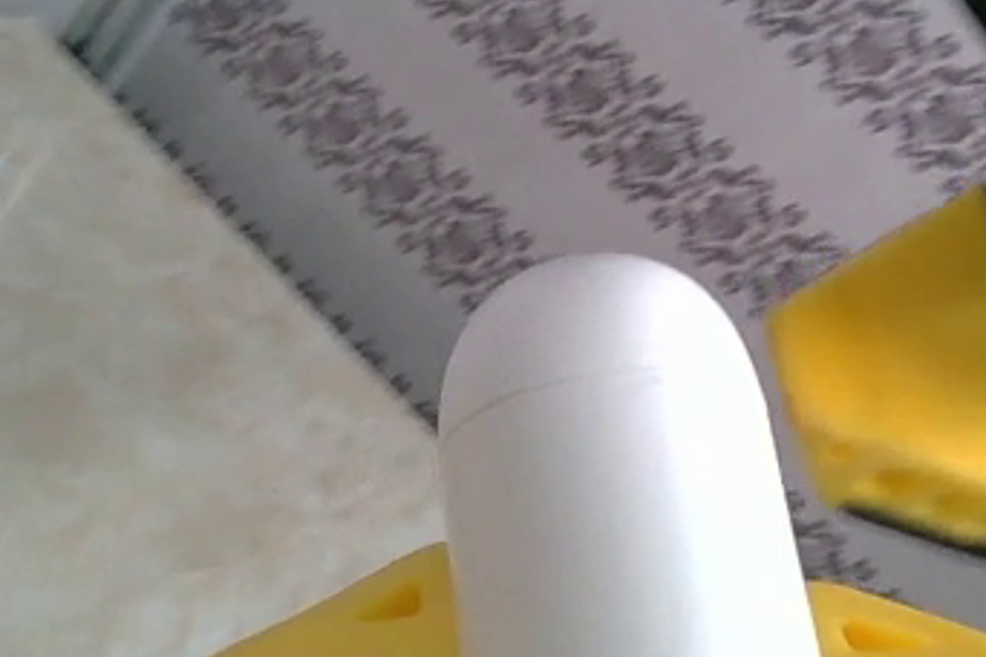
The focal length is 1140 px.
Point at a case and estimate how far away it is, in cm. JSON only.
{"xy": [624, 583], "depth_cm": 6.0}
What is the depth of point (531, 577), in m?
0.06
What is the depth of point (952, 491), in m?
0.16
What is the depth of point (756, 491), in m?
0.07
